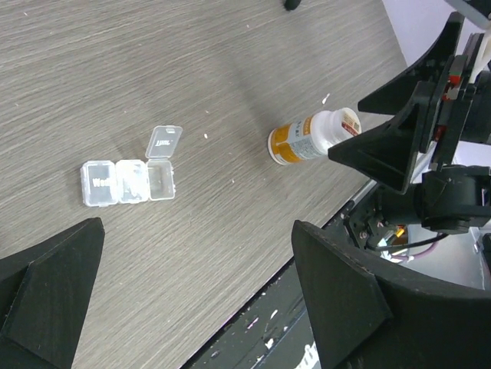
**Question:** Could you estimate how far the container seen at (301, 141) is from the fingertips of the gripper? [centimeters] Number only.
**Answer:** 27.0

